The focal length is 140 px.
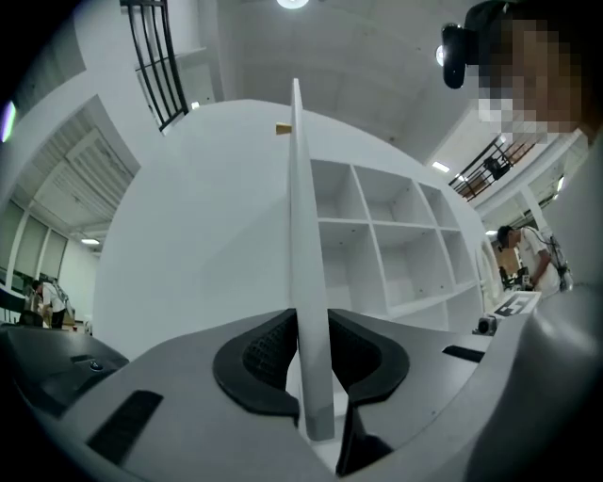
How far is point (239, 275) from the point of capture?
560 millimetres

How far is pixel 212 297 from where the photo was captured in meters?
0.503

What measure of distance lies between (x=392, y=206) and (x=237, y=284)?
3.214ft

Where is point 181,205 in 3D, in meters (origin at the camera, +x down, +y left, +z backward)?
(-0.194, 0.688, -0.636)

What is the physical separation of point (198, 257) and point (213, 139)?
38.99 inches

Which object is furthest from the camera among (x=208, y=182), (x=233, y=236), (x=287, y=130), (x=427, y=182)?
(x=427, y=182)

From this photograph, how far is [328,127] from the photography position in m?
1.201

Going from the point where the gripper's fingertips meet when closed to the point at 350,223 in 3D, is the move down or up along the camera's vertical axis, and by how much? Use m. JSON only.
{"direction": "up", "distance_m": 0.110}

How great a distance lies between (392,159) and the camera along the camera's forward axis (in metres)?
1.155

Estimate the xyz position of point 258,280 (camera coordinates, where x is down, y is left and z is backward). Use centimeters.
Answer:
(16.7, 19.3, -56.7)

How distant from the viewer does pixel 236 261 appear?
58.1cm

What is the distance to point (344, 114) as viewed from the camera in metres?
3.144

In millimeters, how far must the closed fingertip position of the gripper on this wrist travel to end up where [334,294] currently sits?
520

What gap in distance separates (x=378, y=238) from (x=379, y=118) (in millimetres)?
4802

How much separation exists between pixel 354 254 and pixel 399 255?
1.200ft

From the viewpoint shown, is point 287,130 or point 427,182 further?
point 427,182

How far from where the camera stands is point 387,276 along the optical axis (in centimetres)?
66.2

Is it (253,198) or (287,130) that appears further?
(253,198)

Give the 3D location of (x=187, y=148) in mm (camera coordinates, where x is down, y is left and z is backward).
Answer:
(-736, 932, -825)

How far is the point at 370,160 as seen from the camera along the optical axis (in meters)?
1.052

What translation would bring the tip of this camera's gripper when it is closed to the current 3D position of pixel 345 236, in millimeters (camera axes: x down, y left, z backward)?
(-68, -154, -447)

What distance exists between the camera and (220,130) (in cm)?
96.0

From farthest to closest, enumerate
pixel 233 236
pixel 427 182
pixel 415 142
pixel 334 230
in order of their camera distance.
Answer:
pixel 415 142
pixel 427 182
pixel 233 236
pixel 334 230

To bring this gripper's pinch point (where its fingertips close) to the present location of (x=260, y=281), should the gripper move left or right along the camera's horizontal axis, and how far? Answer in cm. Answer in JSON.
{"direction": "left", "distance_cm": 19.3}

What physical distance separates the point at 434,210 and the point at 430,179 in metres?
0.825

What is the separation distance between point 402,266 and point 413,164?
1298 millimetres

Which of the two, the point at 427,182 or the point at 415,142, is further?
the point at 415,142
